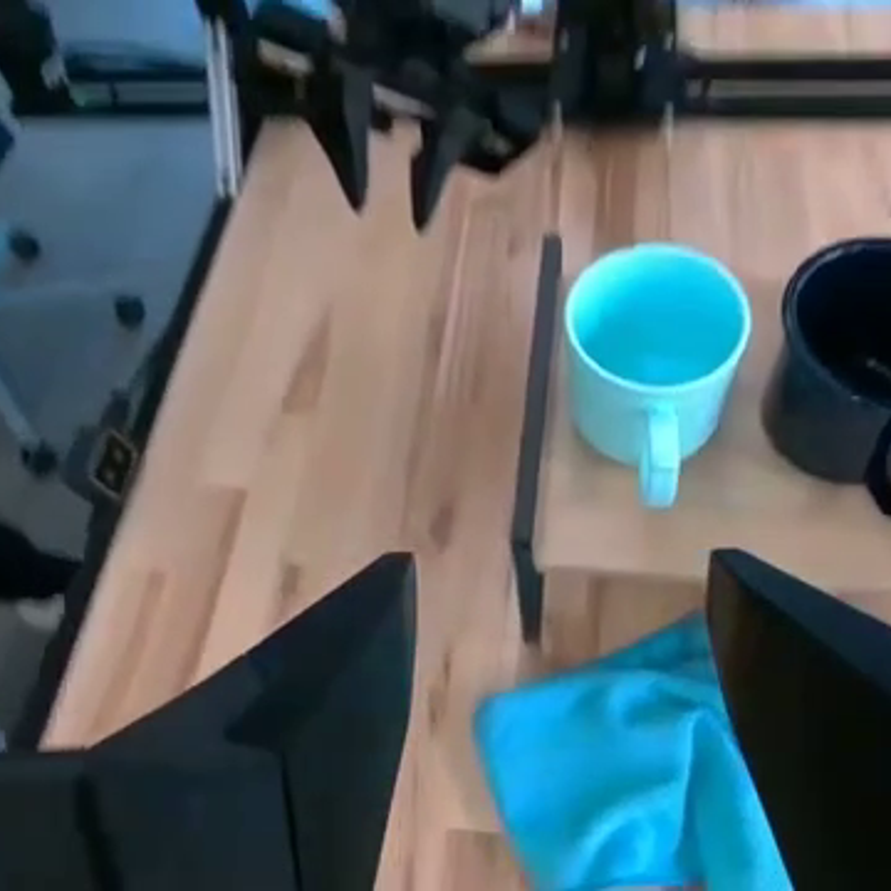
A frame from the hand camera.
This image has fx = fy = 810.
The lateral and vertical move bringing the gripper in line with the blue cloth @ (610, 746) is 2.3 in right and 11.2 in down.
The fingertips would draw level with the smooth round teal mug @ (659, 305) after a forward move of 12.7 in.
The lateral move that lines the hand up with the smooth round teal mug is 3.0 in right.
For the fingertips to be even with the blue cloth @ (610, 746), the arm must advance 11.6 in.
